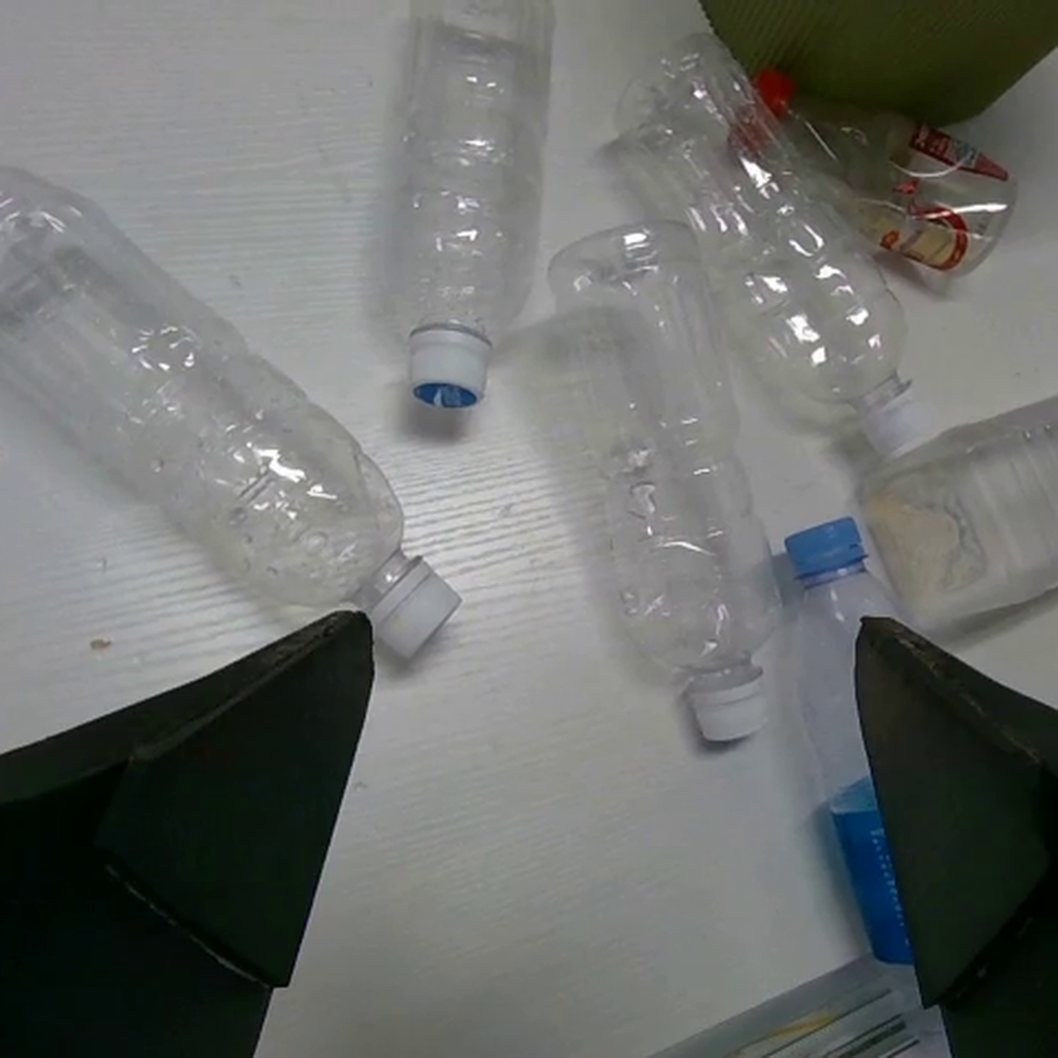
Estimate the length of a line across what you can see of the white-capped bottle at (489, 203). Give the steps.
Actual span ≈ 5.3 cm
Endpoints: (405, 197), (539, 207)
Apparent span = √((539 - 405)² + (207 - 197)²) = 134 px
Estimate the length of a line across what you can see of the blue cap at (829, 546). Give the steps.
Actual span ≈ 3.1 cm
Endpoints: (790, 558), (860, 538)
Apparent span = √((860 - 790)² + (558 - 538)²) = 73 px
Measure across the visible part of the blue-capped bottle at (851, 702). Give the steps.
Actual span ≈ 17.7 cm
Endpoints: (835, 524), (874, 952)
Apparent span = √((874 - 835)² + (952 - 524)²) = 430 px
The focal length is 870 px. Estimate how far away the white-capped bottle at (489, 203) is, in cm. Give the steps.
Depth = focal length × actual span / apparent span = 870 × 5.3 / 134 = 34.4 cm
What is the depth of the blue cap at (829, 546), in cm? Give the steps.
Depth = focal length × actual span / apparent span = 870 × 3.1 / 73 = 36.9 cm
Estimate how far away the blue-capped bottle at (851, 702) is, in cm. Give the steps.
Depth = focal length × actual span / apparent span = 870 × 17.7 / 430 = 35.8 cm
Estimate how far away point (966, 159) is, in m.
0.446
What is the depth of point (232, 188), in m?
0.363
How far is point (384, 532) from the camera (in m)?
0.304
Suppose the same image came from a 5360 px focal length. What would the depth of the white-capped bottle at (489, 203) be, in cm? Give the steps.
Depth = focal length × actual span / apparent span = 5360 × 5.3 / 134 = 212.0 cm
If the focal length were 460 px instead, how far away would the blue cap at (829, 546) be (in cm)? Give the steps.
Depth = focal length × actual span / apparent span = 460 × 3.1 / 73 = 19.5 cm
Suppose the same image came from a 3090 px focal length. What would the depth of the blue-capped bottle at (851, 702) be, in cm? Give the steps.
Depth = focal length × actual span / apparent span = 3090 × 17.7 / 430 = 127.2 cm
